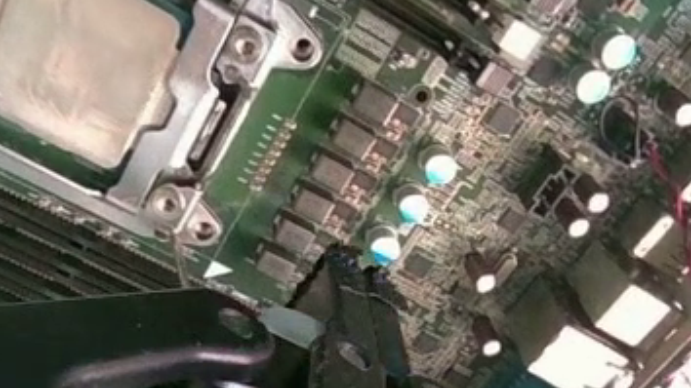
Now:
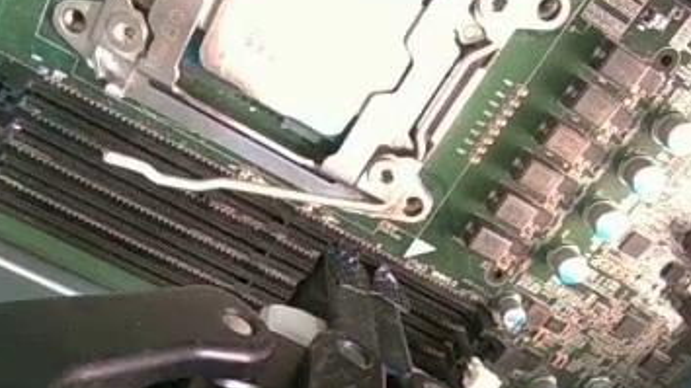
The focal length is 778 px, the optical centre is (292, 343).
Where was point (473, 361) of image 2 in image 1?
hidden
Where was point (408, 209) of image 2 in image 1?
[202, 233]
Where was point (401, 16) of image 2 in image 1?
[158, 59]
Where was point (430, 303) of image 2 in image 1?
hidden
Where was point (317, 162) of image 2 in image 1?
[102, 192]
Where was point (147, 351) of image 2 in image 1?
on the gripper
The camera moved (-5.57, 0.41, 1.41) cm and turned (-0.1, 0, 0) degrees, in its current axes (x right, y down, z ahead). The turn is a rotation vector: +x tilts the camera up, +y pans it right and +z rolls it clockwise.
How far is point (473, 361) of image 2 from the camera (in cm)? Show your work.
In image 1: hidden, so can't triangulate
Depth by eye ≈ 21.1 cm
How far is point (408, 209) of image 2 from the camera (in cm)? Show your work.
In image 1: (202, 233)
Lens distortion: small
Without the rotation = (202, 233) rotated by (0.1, 0, 0) degrees = (202, 232)
Parallax in x = 202 − 408 = -206 px
Pixels from centre = 202 − 292 = -90 px
Depth = (focal length × move right − pixels from centre × move ahead) / parallax = (778 × (-5.57) − (-90) × 1.41) / (-206) = (-4333.46 − (-126.9)) / (-206) = -4206.56 / (-206) = 20.4 cm
